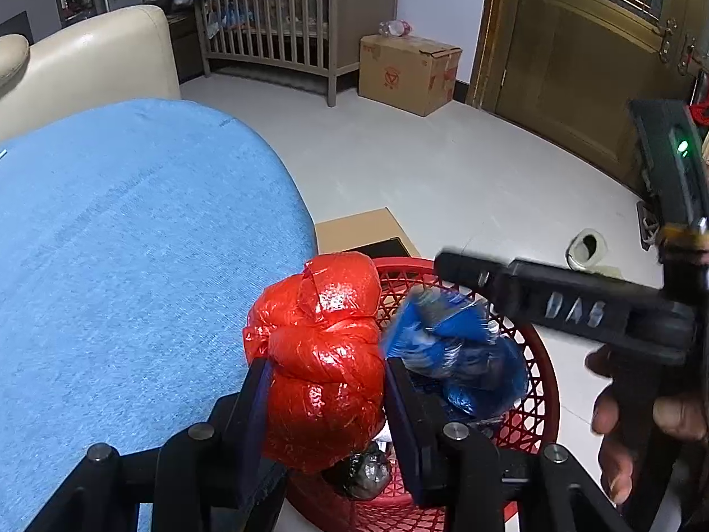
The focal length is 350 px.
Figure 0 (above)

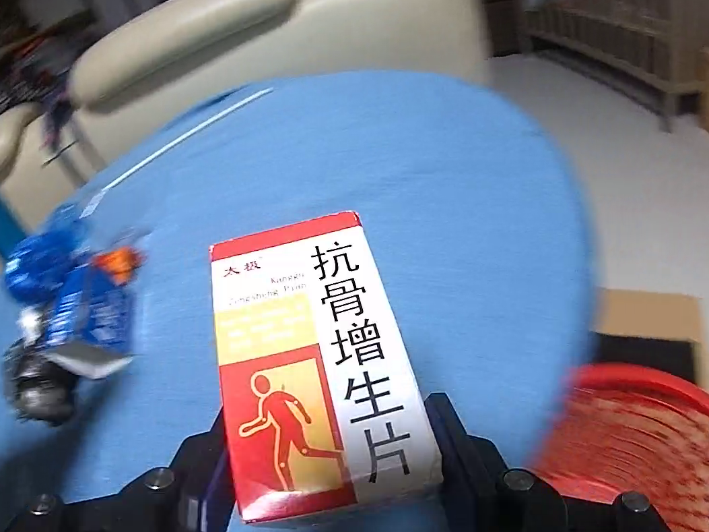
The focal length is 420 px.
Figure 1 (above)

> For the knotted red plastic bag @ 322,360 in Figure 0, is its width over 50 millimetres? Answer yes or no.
no
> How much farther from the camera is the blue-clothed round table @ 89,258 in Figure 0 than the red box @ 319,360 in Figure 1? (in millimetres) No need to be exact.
155 millimetres
